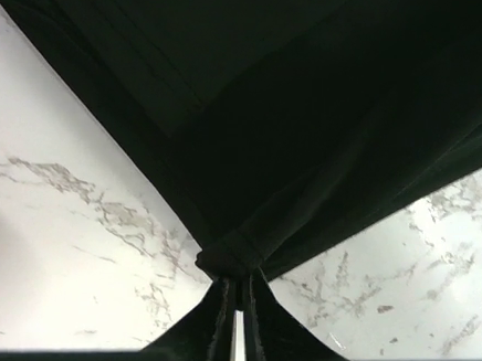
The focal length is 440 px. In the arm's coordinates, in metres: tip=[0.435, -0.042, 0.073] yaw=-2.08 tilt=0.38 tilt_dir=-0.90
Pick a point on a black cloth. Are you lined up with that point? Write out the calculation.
Black cloth: at (295, 95)
Going straight down, the gripper lands at: (221, 198)
Offset right in the image ≈ 0.032 m
Offset up in the image ≈ 0.045 m
Image right, in the arm's axes = (cos(yaw), sin(yaw)) = (cos(-2.08), sin(-2.08)) = (-0.487, -0.873)
Image up, in the arm's axes = (-sin(yaw), cos(yaw)) = (0.873, -0.487)
Move = offset right × image right + offset up × image up = 0.032 × (-0.487, -0.873) + 0.045 × (0.873, -0.487) = (0.024, -0.050) m
Target = tip + move = (0.435, -0.042) + (0.024, -0.050) = (0.459, -0.092) m
Distance to move = √(0.024² + (-0.050)²) = 0.055 m
Lined up (within 0.02 m)? 0.055 ≥ 0.02, so no
